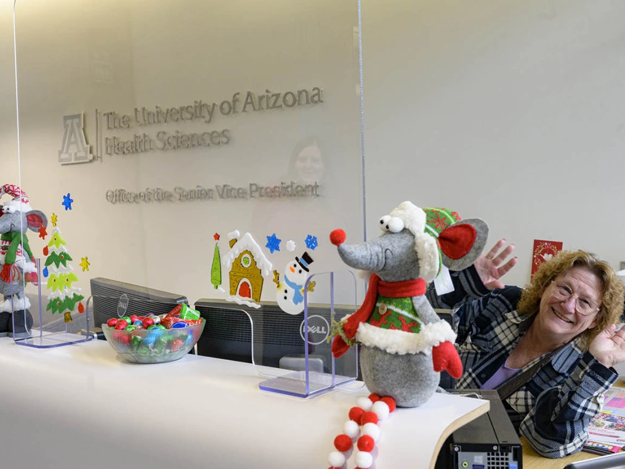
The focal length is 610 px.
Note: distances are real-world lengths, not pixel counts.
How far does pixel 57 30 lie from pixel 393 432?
167cm

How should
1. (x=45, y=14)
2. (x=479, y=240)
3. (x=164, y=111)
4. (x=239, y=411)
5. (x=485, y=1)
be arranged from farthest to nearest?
(x=485, y=1)
(x=45, y=14)
(x=164, y=111)
(x=239, y=411)
(x=479, y=240)

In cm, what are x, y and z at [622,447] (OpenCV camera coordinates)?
(78, 54, 154)

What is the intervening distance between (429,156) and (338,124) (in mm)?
2191

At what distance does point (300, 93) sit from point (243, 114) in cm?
17

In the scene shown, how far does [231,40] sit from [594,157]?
6.89 feet

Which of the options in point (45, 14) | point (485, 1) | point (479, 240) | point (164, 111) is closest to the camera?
point (479, 240)

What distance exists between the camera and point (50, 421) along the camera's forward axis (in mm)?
1456

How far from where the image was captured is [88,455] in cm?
134

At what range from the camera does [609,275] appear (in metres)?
1.85

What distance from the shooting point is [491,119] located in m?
3.13

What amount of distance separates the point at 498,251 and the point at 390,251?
39.2 inches

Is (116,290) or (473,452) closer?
(473,452)

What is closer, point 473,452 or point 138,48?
point 473,452

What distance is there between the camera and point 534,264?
3055mm

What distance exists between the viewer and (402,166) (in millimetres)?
3439

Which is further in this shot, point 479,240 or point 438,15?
point 438,15

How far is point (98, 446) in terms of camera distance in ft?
4.35

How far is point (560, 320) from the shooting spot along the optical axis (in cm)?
186

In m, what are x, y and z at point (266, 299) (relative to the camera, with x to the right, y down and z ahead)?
(-0.10, 0.14, 1.35)

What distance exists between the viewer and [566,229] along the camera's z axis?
2.98 metres

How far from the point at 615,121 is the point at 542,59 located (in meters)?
0.46

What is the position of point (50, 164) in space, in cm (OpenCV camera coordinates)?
(-84, -23, 198)
